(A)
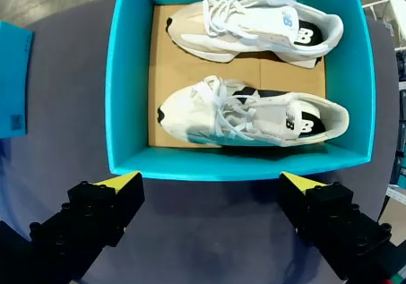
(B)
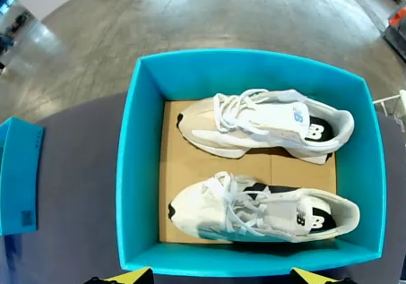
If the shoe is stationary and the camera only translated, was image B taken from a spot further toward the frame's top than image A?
yes
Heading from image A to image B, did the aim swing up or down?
up
